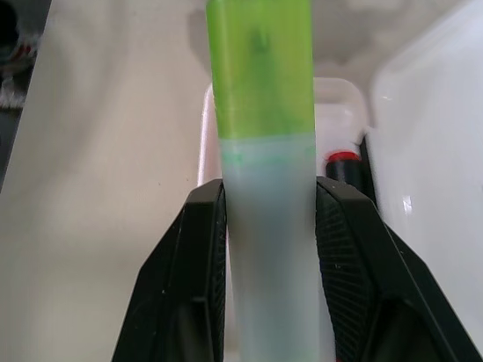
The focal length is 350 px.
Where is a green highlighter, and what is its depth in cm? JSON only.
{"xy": [259, 30], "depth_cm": 8.3}
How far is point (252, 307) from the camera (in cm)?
9.8
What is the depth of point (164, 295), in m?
0.060
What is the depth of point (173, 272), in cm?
6.3
